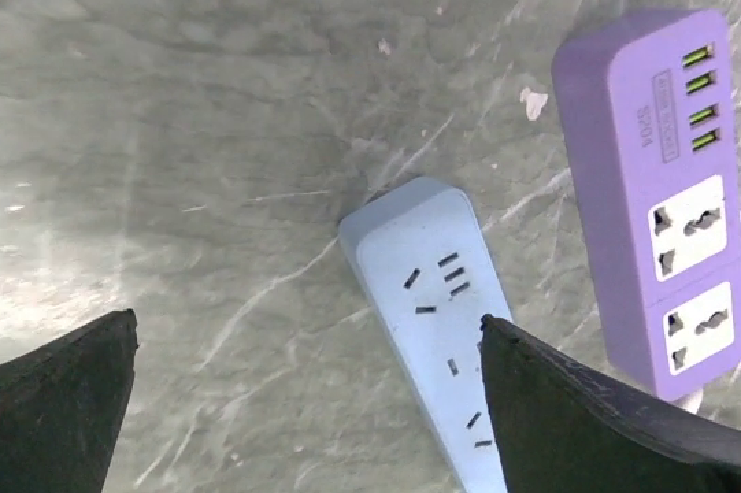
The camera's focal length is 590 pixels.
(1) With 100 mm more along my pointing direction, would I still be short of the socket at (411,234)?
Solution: No
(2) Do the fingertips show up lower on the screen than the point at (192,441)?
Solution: No.
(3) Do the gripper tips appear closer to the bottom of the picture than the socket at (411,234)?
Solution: Yes.
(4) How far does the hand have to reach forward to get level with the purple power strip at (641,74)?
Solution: The purple power strip is 92 mm ahead.
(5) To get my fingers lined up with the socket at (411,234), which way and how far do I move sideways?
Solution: 32 mm to the right, more or less.
